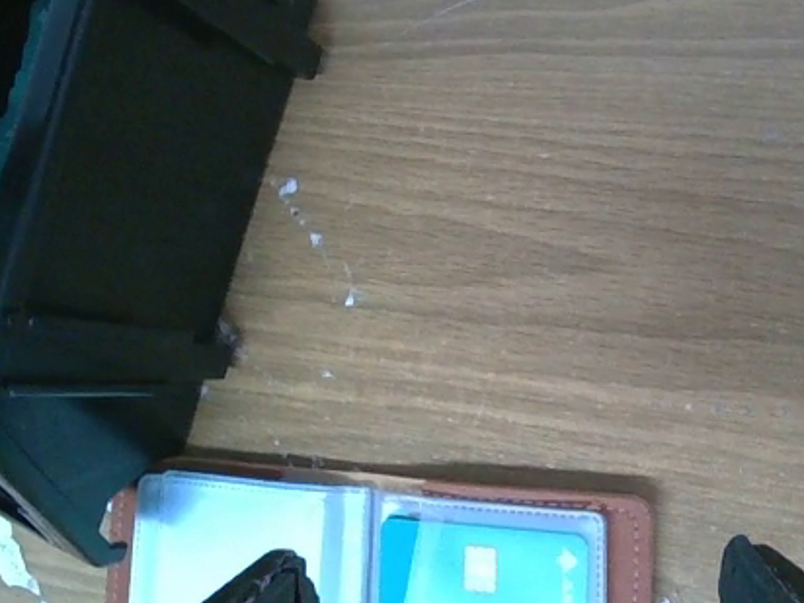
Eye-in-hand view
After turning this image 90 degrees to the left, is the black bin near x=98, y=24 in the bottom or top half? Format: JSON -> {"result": "bottom"}
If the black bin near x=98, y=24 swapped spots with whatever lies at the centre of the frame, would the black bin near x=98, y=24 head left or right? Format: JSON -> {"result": "right"}
